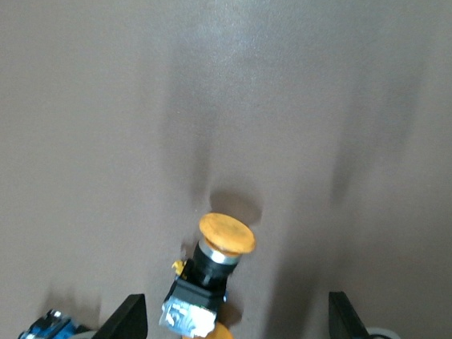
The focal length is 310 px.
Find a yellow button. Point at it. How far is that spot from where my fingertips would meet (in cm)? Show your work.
Where the fingertips would meet: at (237, 298), depth ≈ 16.4 cm
Yellow button: at (228, 234), depth ≈ 18.7 cm
Ahead = object depth - fingertip depth = 18.7 - 16.4 = 2.3 cm
Right of the fingertips ≈ -0.7 cm
Down from the fingertips ≈ -3.0 cm
Straight-line distance = √(ahead² + right² + down²) = √(2.3² + (-0.7)² + (-3.0)²) = 3.8 cm
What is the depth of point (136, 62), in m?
0.193
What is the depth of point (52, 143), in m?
0.203
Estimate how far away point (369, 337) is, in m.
0.109
